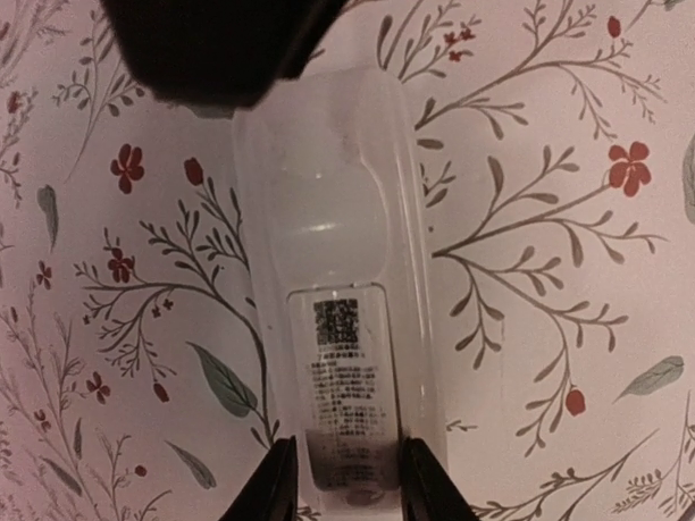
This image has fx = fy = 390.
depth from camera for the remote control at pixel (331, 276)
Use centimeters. 9.2 centimeters
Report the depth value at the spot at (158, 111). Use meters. 0.117 meters
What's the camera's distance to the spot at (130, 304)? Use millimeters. 128 millimeters
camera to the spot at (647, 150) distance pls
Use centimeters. 9.5 centimeters
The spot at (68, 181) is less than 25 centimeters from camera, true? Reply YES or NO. YES
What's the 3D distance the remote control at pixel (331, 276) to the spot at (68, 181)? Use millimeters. 119 millimeters
